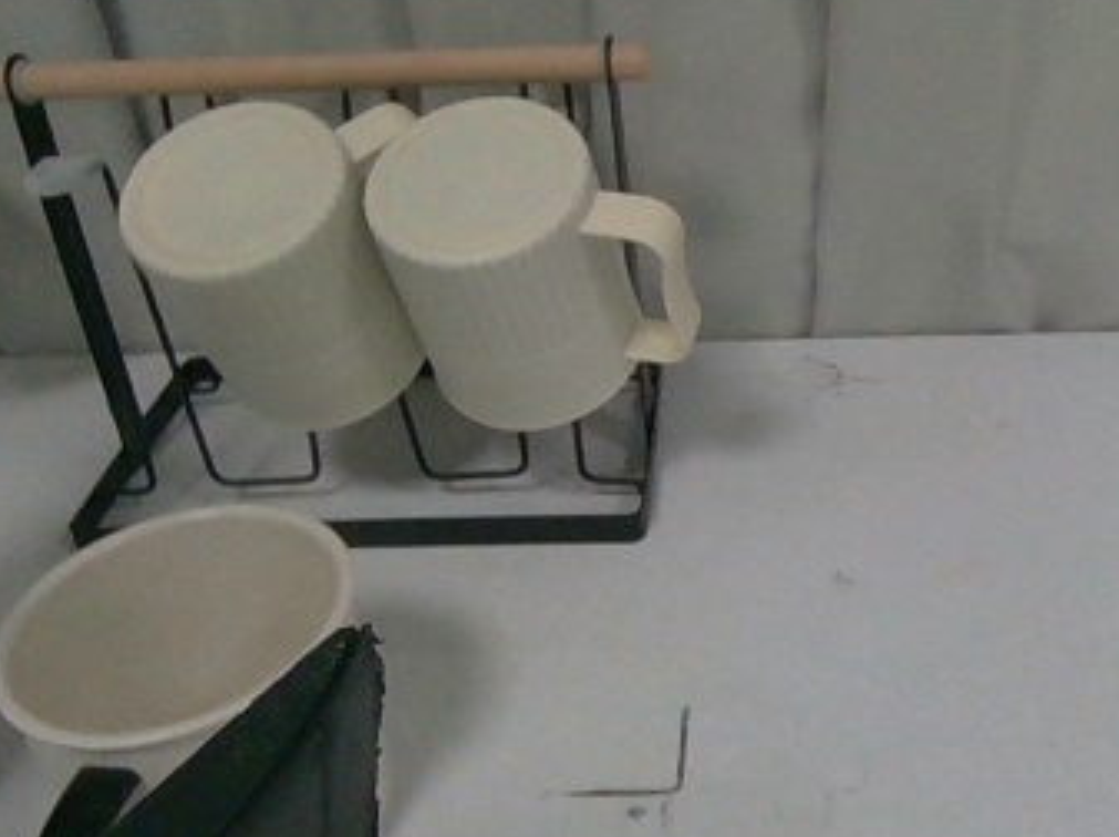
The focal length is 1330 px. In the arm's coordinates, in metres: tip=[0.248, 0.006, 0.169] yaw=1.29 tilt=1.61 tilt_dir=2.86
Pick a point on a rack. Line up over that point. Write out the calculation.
Rack: pixel (582, 486)
Going straight down, the gripper lands: below the picture
Error right in the picture ~ -0.088 m
Error up in the picture ~ 0.367 m
Picture right, in the arm's axes = (cos(yaw), sin(yaw)) = (cos(1.29), sin(1.29)) = (0.277, 0.961)
Picture up, in the arm's axes = (-sin(yaw), cos(yaw)) = (-0.961, 0.277)
Move = error right * picture right + error up * picture up = -0.088 * (0.277, 0.961) + 0.367 * (-0.961, 0.277) = (-0.377, 0.017) m
Target = tip + move = (0.248, 0.006) + (-0.377, 0.017) = (-0.129, 0.023) m
Length of the move = sqrt((-0.377)**2 + 0.017**2) = 0.377 m
Lined up before moving (within 0.02 m)? 0.377 >= 0.02, so no
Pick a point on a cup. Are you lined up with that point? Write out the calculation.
Cup: pixel (503, 237)
Going straight down, the gripper lands: below the picture
Error right in the picture ~ -0.093 m
Error up in the picture ~ 0.303 m
Picture right, in the arm's axes = (cos(yaw), sin(yaw)) = (cos(1.29), sin(1.29)) = (0.277, 0.961)
Picture up, in the arm's axes = (-sin(yaw), cos(yaw)) = (-0.961, 0.277)
Move = error right * picture right + error up * picture up = -0.093 * (0.277, 0.961) + 0.303 * (-0.961, 0.277) = (-0.317, -0.005) m
Target = tip + move = (0.248, 0.006) + (-0.317, -0.005) = (-0.069, 0.001) m
Length of the move = sqrt((-0.317)**2 + (-0.005)**2) = 0.317 m
Lined up (within 0.02 m)? 0.317 >= 0.02, so no
